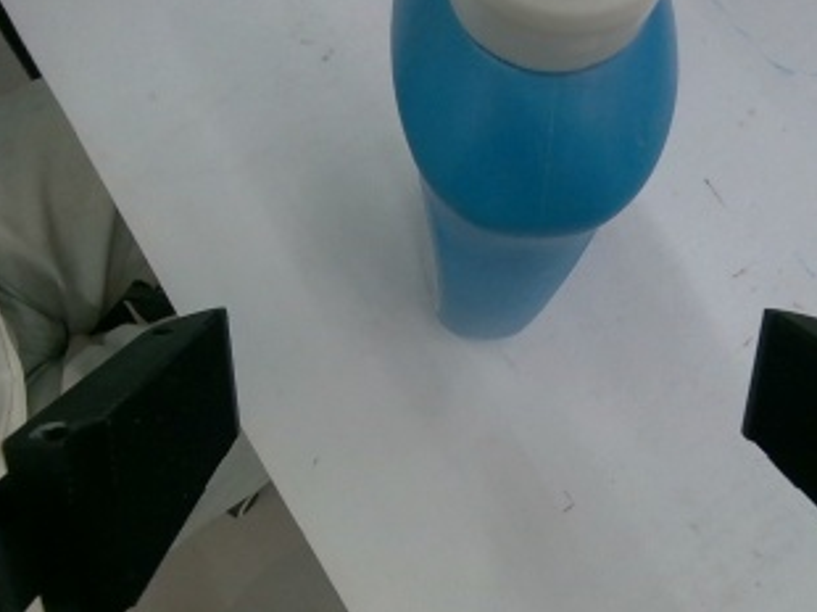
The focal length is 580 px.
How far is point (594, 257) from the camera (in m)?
0.26
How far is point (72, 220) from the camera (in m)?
0.43
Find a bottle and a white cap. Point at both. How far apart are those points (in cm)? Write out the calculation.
Bottle: at (536, 64), depth ~ 8.6 cm
White cap: at (552, 27), depth ~ 7.7 cm
Difference across the image ~ 0.2 cm
Depth difference = 8.6 - 7.7 = 0.9 cm
Distance = sqrt(difference across the image**2 + depth difference**2) = sqrt(0.2**2 + 0.9**2) = 0.9 cm
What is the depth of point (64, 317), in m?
0.45
